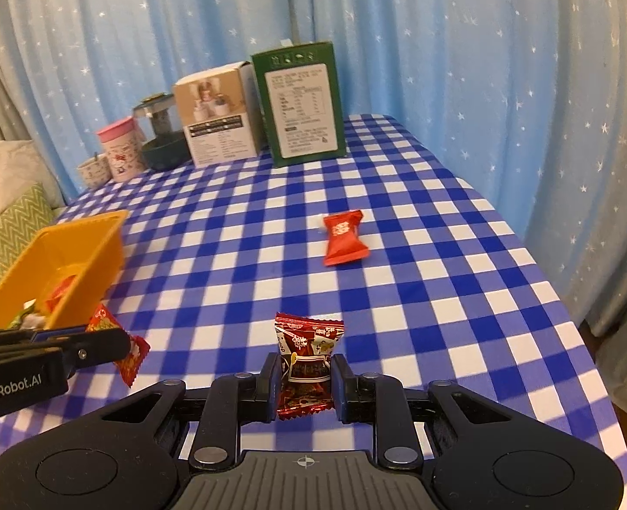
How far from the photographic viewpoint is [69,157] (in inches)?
41.75

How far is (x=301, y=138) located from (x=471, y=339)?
1.349ft

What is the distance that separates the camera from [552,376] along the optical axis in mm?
201

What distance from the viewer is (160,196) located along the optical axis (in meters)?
0.548

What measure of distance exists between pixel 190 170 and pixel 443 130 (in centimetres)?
64.3

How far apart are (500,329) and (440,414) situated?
222mm

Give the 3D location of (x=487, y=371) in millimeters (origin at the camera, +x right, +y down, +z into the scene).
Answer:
(140, 89, 221)

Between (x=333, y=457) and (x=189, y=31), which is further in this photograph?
(x=189, y=31)

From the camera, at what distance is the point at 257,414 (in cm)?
8.4

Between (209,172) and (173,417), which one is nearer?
(173,417)

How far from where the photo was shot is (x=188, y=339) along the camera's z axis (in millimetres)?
289

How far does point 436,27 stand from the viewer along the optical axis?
59.9 cm

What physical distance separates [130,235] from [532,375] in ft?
1.792

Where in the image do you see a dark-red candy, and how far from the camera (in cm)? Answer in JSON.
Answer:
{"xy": [308, 353], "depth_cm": 13.6}

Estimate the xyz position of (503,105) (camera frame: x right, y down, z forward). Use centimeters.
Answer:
(48.9, -39.8, 67.2)

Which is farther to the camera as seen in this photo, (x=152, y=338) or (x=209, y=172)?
(x=209, y=172)

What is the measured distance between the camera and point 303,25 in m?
0.664

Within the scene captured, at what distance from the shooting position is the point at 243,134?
58.6 centimetres
